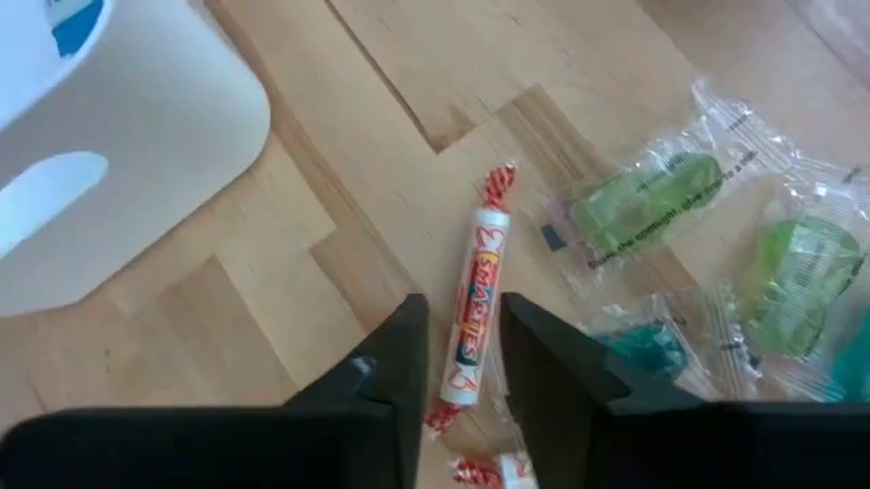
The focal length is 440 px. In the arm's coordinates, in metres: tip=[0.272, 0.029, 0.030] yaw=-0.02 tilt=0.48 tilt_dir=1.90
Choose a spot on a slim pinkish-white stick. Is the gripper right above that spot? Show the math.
Slim pinkish-white stick: pixel (479, 319)
Where the gripper would land: (483, 307)
Error right in the image ≈ -0.001 m
Error up in the image ≈ -0.003 m
Image right, in the arm's axes = (cos(yaw), sin(yaw)) = (cos(-0.02), sin(-0.02)) = (1.000, -0.020)
Image up, in the arm's axes = (-sin(yaw), cos(yaw)) = (0.020, 1.000)
Move = error right * image right + error up * image up = -0.001 * (1.000, -0.020) + (-0.003) * (0.020, 1.000) = (-0.001, -0.003) m
Goal = tip + move = (0.272, 0.029) + (-0.001, -0.003) = (0.271, 0.026) m
Length of the move = sqrt((-0.001)^2 + (-0.003)^2) = 0.003 m
Lined up (within 0.02 m)? 0.003 < 0.02, so yes
